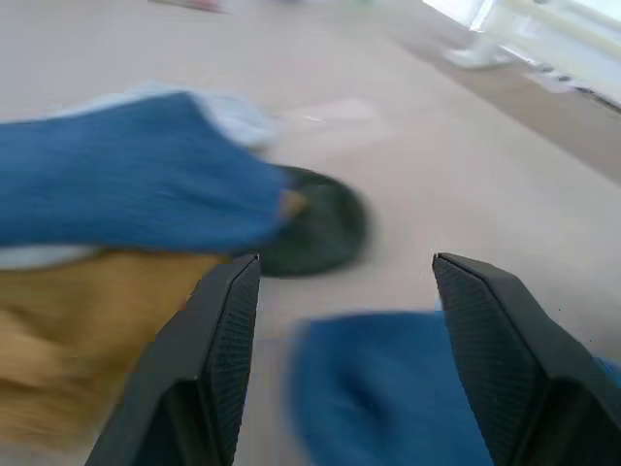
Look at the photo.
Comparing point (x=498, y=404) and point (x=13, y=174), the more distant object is point (x=13, y=174).
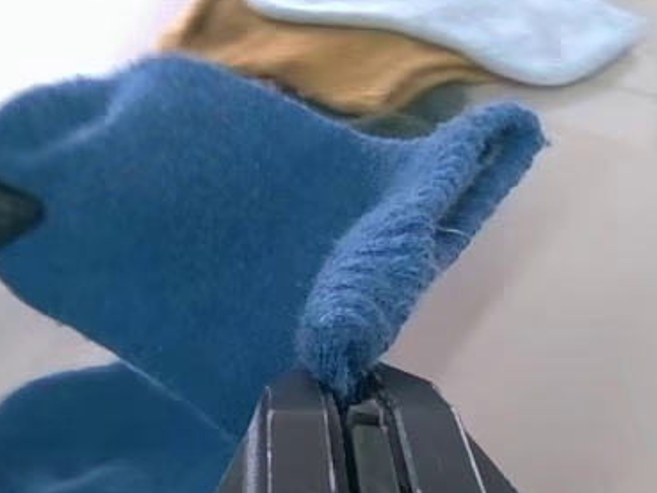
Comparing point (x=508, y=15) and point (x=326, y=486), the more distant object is point (x=508, y=15).
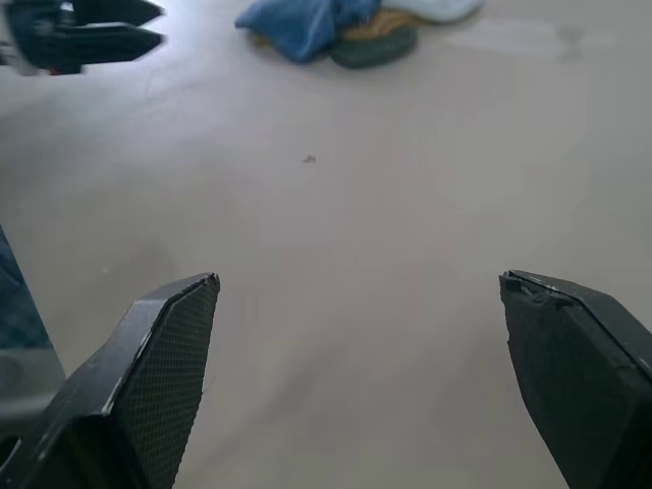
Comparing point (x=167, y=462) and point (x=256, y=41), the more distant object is point (x=256, y=41).
